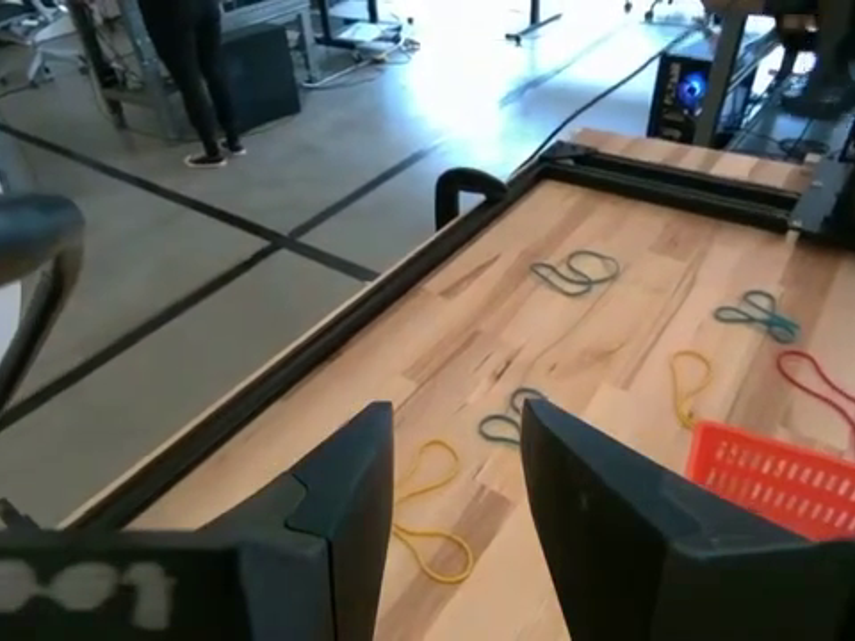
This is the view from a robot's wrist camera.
| up-down alignment to the small red perforated plastic basket at 830,499, tool frame | 175mm down |
